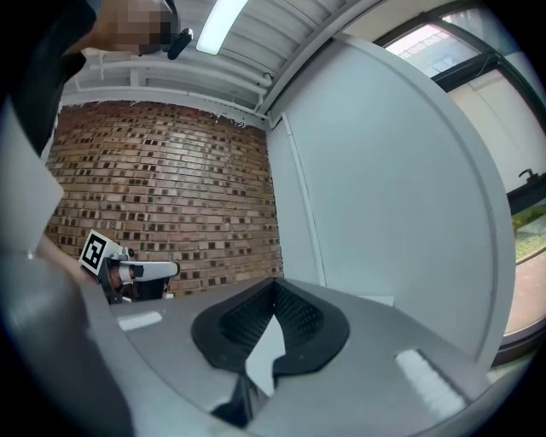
Q1. What distance separates the spot at pixel (211, 206) from the camera, in centimeters?
A1. 87.7

Q2. What distance separates the spot at pixel (279, 248) from the camera, in centimeters?
A2. 110.1

Q3. What distance separates the spot at pixel (234, 281) from the camera, in centimeters?
A3. 81.1

Q4. What distance separates the spot at pixel (255, 262) from the camera, in centimeters?
A4. 94.3

